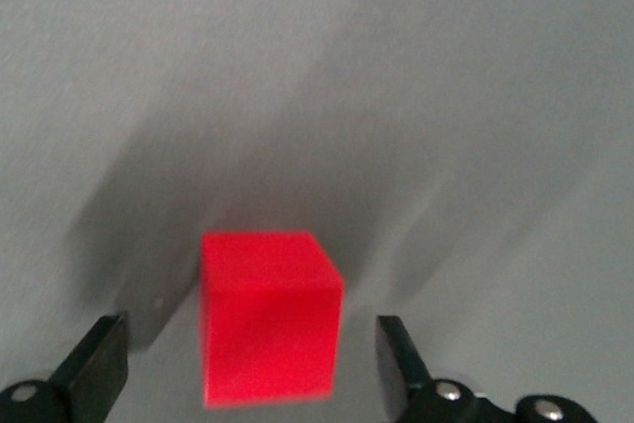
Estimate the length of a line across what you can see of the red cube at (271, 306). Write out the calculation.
Actual size ≈ 4.9 cm
Opposite edges: (271, 232), (271, 402)
Size in pixels = 402 − 232 = 170 px
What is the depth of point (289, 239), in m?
0.153
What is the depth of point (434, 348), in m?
0.182
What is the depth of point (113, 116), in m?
0.140
